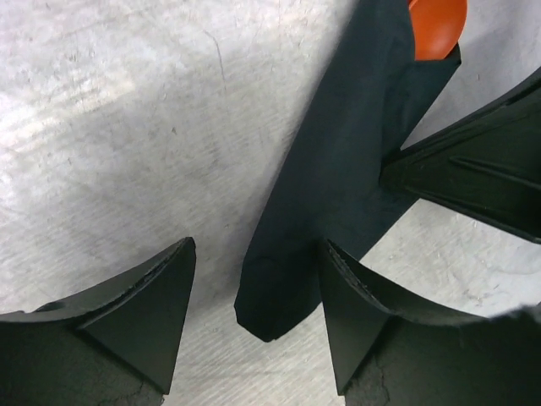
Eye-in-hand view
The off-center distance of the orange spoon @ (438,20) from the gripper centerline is 8.8 centimeters right.
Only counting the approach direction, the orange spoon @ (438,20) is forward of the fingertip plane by 9.5 centimeters.
